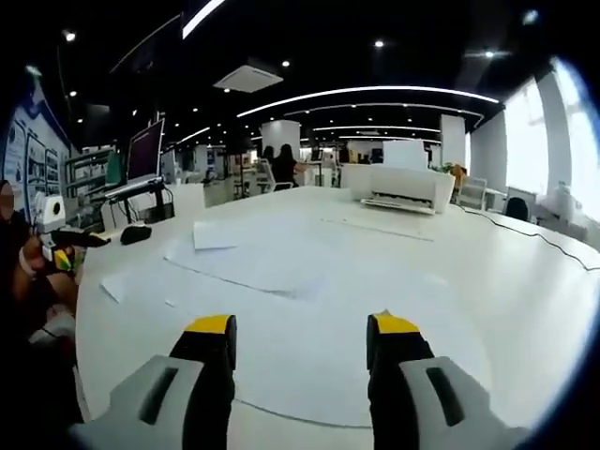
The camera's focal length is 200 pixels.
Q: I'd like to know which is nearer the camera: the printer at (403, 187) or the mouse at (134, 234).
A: The mouse
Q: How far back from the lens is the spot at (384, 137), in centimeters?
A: 503.3 cm
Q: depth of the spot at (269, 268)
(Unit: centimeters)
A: 29.0 cm
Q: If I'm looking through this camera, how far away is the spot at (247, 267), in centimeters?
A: 29.1 cm
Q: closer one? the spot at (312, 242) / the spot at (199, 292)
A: The spot at (199, 292)
